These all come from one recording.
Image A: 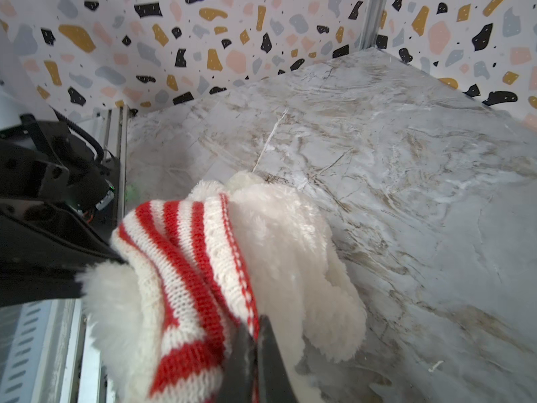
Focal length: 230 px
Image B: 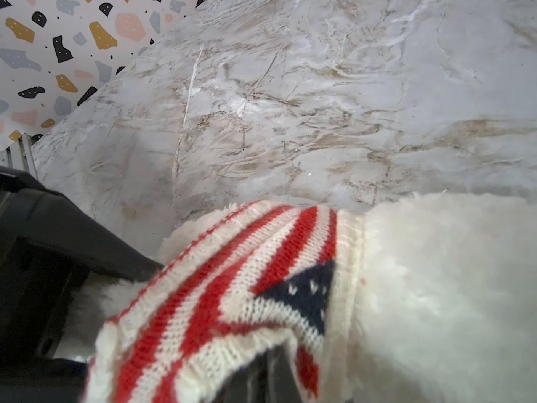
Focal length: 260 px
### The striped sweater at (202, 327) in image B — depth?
Roughly 81 millimeters.

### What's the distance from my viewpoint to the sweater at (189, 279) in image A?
Roughly 98 millimeters.

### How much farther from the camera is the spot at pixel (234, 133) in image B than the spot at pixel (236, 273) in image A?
228 millimeters.

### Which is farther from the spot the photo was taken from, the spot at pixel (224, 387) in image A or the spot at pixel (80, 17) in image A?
The spot at pixel (80, 17) in image A.

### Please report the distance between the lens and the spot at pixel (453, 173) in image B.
Roughly 215 millimeters.

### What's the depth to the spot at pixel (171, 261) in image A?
Roughly 103 millimeters.

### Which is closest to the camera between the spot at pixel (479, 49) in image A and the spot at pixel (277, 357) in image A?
The spot at pixel (277, 357) in image A.

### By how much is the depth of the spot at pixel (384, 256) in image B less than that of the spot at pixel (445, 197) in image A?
251 millimeters.

